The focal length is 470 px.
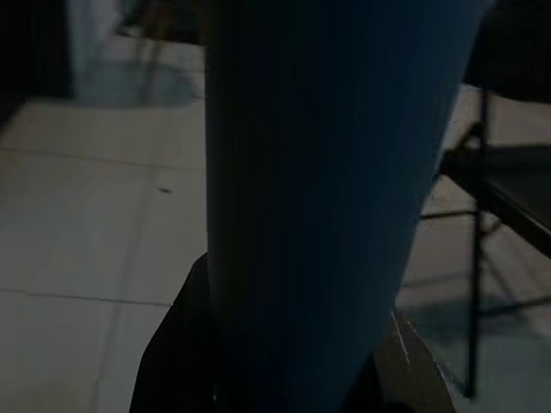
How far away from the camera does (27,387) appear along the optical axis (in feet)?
2.667

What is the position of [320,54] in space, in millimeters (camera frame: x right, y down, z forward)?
(4, -15, 48)

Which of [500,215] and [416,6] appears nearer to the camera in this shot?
[416,6]

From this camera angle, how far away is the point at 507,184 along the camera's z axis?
0.947 m

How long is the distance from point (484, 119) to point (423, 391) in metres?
0.945

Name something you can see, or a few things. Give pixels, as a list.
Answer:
- blue grip (340, 166)

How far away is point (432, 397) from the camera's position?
6.5 centimetres

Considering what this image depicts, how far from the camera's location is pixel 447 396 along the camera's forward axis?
6.5 centimetres

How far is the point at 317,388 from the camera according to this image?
0.208ft

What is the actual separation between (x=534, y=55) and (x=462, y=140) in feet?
0.689

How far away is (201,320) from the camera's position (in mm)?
68

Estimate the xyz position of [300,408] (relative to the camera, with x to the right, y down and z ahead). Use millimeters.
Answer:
(3, 28, 65)

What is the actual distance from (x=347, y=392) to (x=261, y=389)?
1.2 cm

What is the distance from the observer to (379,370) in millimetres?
65

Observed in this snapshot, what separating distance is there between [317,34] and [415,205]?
0.026 meters

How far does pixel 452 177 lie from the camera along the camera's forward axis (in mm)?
1008

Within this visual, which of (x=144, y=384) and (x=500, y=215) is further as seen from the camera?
(x=500, y=215)
